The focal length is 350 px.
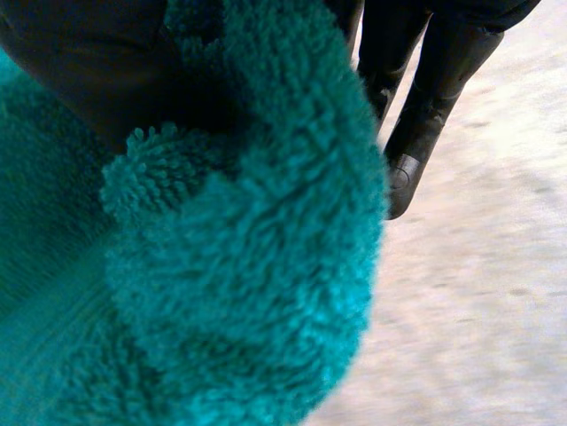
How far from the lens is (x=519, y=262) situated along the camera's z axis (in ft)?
1.481

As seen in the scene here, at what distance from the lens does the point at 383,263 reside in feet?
1.611

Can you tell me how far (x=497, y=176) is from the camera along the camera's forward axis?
0.496 meters

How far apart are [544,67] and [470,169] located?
20.8cm

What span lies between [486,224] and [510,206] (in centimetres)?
4.2

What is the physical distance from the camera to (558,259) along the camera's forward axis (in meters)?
0.442

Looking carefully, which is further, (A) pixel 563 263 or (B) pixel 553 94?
(B) pixel 553 94

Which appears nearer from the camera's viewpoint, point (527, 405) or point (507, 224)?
point (527, 405)

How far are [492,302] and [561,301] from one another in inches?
3.03

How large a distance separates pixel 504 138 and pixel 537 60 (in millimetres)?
148

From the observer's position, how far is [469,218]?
484 millimetres

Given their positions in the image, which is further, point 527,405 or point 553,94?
point 553,94

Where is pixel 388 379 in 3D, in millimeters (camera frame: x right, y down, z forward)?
(137, 215, 440)

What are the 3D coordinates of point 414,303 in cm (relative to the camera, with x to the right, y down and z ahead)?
(17.8, 12.4, 46.4)

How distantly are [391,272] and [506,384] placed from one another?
0.596ft

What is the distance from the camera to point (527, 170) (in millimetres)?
488

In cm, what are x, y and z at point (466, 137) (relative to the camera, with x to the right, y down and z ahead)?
(28.2, -11.1, 52.6)

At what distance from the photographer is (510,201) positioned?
480 millimetres

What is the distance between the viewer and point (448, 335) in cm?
44.1

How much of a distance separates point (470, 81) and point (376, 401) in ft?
1.633

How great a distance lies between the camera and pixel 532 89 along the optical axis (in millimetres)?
528
